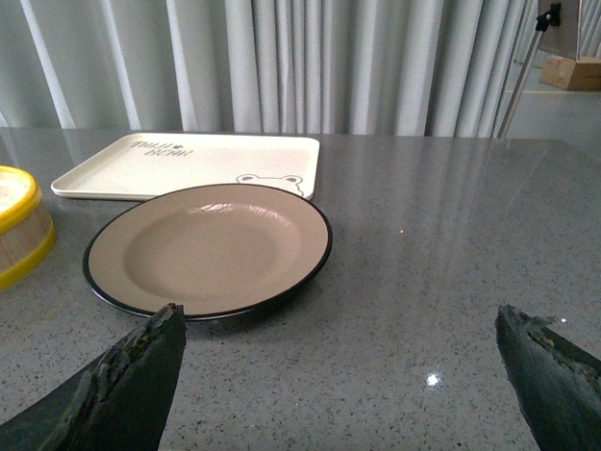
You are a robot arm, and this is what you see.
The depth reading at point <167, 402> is 9.0 cm.
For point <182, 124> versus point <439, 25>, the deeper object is point <182, 124>.
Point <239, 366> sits 28.6 cm from the camera.
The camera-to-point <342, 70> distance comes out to 74.2 cm.
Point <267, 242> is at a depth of 39.5 cm.
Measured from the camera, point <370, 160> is 66.2 cm away.
